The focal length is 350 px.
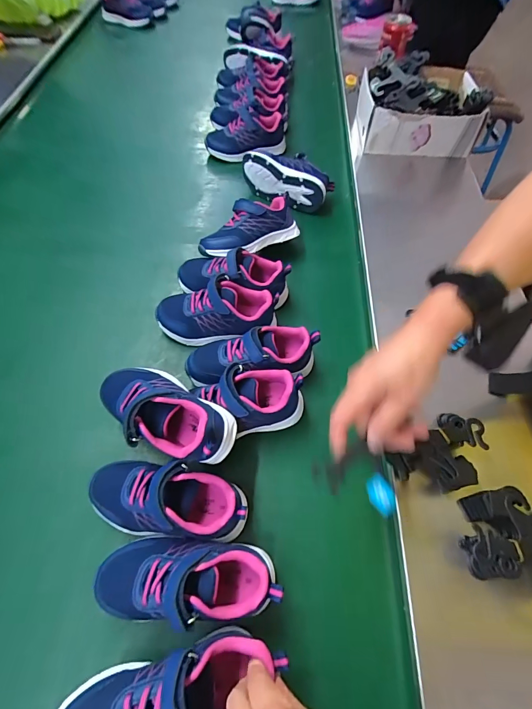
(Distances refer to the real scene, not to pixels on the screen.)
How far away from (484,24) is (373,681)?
5.149 feet

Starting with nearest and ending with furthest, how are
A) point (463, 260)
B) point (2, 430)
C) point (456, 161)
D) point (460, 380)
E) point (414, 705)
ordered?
point (463, 260) < point (414, 705) < point (2, 430) < point (460, 380) < point (456, 161)

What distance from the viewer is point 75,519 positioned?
44.3 centimetres

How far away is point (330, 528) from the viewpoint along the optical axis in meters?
0.414

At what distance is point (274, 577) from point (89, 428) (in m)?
0.306

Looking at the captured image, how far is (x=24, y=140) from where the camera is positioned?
0.732m

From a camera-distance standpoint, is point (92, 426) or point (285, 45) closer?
point (92, 426)

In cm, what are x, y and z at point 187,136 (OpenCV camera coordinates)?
(-18.5, -51.5, 82.4)

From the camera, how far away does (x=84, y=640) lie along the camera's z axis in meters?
0.375

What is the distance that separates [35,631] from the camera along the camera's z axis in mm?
380

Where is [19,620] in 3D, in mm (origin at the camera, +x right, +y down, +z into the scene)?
(-271, 292, 383)

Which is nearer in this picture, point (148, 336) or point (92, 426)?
point (92, 426)

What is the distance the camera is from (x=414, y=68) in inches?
28.28

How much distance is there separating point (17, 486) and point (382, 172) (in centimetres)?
87.0

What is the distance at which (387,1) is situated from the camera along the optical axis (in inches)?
45.09

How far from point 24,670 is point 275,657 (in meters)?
0.272

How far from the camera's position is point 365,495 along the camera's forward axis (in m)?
0.439

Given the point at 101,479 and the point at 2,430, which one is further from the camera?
the point at 2,430

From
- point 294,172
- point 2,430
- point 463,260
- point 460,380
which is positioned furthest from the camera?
point 294,172

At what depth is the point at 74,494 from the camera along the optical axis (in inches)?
17.92

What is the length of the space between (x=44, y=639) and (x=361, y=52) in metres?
1.587

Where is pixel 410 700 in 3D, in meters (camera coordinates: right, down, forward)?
(0.142, 0.340, 0.343)

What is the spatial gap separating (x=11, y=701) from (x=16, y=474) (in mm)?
226
